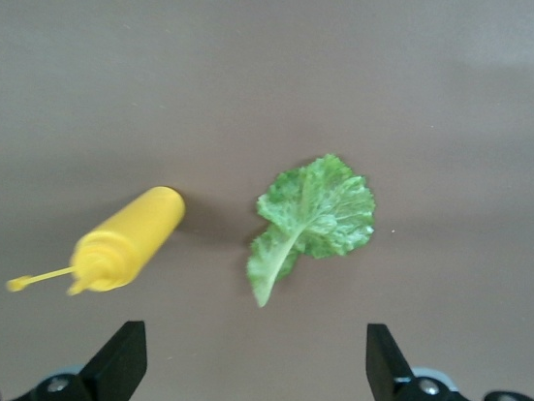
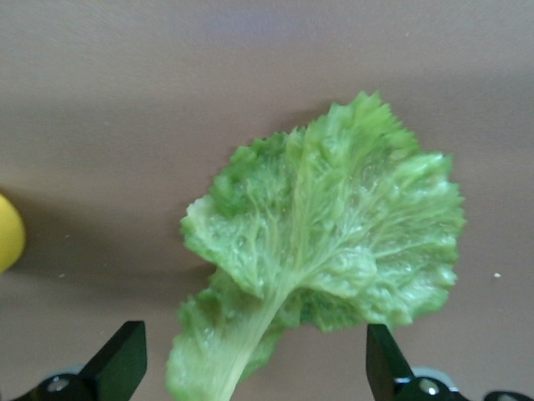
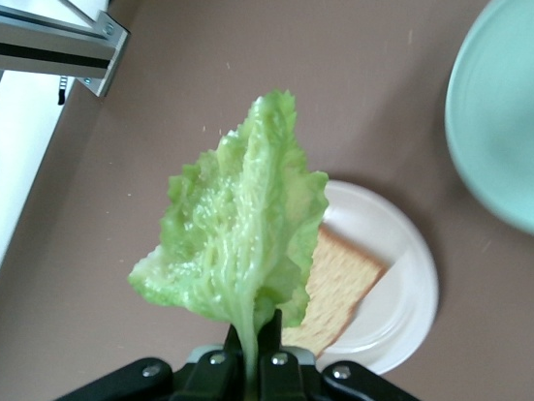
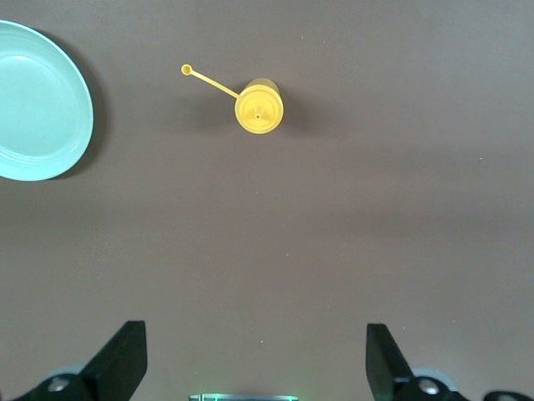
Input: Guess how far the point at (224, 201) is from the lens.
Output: 55.1 centimetres
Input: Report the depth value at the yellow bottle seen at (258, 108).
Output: 36.6 centimetres
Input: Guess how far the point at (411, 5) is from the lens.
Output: 46.2 centimetres
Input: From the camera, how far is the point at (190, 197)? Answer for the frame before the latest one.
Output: 15.1 centimetres
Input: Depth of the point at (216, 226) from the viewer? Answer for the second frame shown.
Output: 16.7 centimetres
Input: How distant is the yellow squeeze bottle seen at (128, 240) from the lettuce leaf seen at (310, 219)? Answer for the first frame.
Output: 18.3 centimetres
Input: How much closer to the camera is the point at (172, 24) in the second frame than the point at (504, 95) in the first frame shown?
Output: 21.7 centimetres
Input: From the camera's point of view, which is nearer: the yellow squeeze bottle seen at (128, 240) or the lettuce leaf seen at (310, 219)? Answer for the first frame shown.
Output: the yellow squeeze bottle
